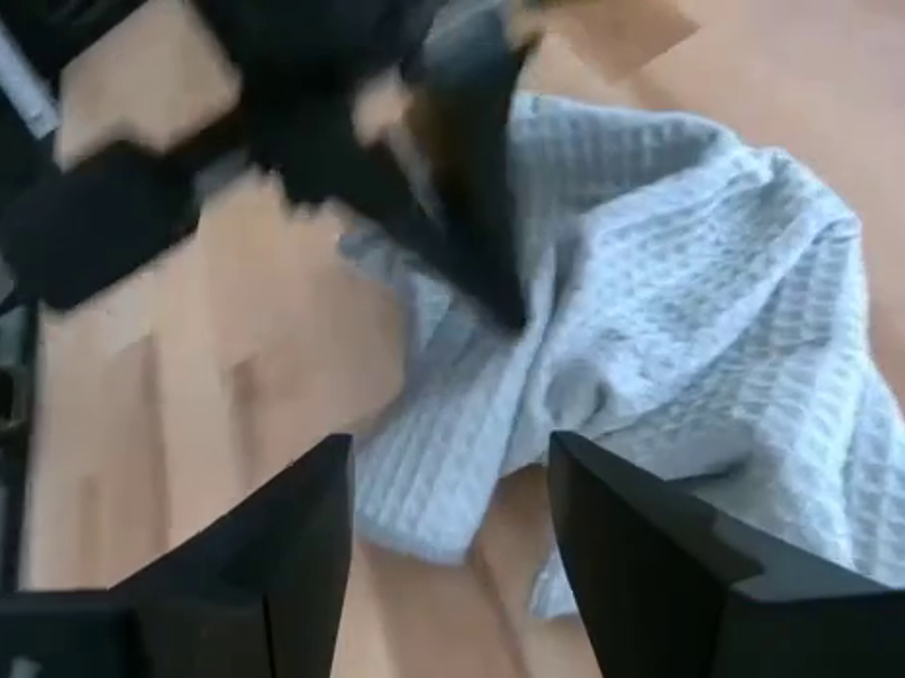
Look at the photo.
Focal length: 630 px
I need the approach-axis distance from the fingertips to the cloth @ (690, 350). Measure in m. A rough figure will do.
0.08 meters

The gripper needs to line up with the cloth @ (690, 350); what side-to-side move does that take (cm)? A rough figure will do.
8 centimeters to the right

